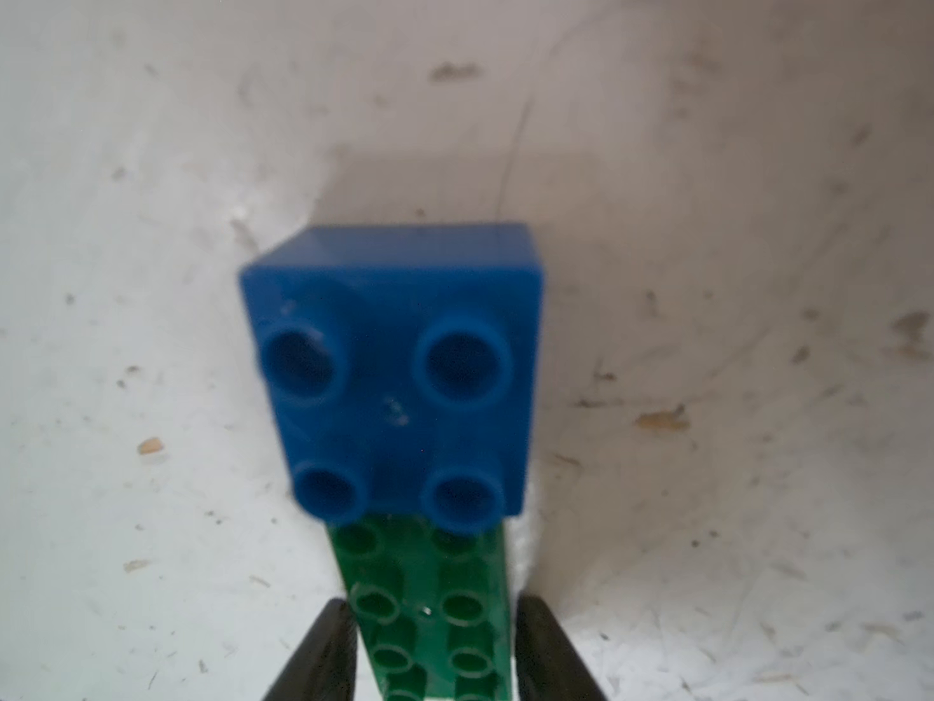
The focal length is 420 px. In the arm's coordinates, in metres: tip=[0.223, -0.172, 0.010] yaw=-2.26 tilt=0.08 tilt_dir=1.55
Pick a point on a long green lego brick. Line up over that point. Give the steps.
Long green lego brick: at (425, 616)
Going straight down, the gripper lands at: (435, 622)
Gap right in the picture ≈ -0.001 m
Gap up in the picture ≈ 0.014 m
Picture right, in the arm's axes = (cos(yaw), sin(yaw)) = (cos(-2.26), sin(-2.26)) = (-0.636, -0.772)
Picture up, in the arm's axes = (-sin(yaw), cos(yaw)) = (0.772, -0.636)
Move = gap right * picture right + gap up * picture up = -0.001 * (-0.636, -0.772) + 0.014 * (0.772, -0.636) = (0.011, -0.008) m
Goal = tip + move = (0.223, -0.172) + (0.011, -0.008) = (0.234, -0.180) m
Distance to move = sqrt(0.011^2 + (-0.008)^2) = 0.014 m
Lined up to begin with (within 0.02 m)? 0.014 < 0.02, so yes
